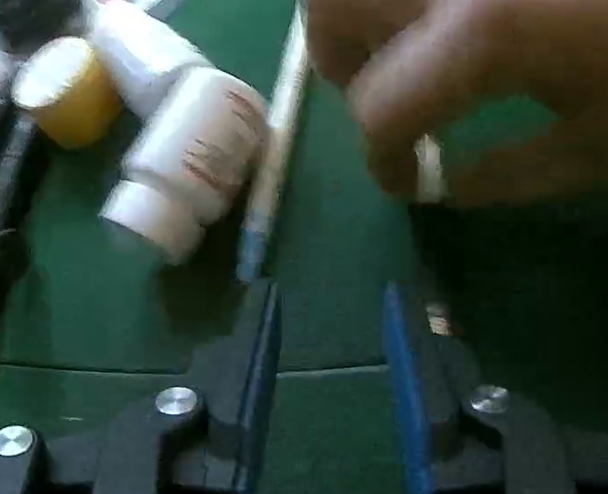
1. How far from the camera would you say the surface at (217, 466) is? No need to be exact. Reply in plain English.
Around 0.07 m.
2. Is the surface at (567, 259) more distant from the camera than 0.21 m? Answer yes or no.
no
3. Compare the depth of the surface at (409, 131) and the surface at (119, 456). Which is farther? Reply in plain English.
My answer is the surface at (409, 131).
4. distance the surface at (119, 456) and the surface at (99, 334)
No need to be exact. Reply in plain English.
0.12 m
5. Which of the two, the surface at (99, 334) or the surface at (555, 181), is further from the camera? Reply in plain English.
That's the surface at (99, 334).
6. Tell me the distance from the viewpoint to the surface at (178, 447). No need to be exact. Reply in plain English.
Somewhere near 0.08 m.
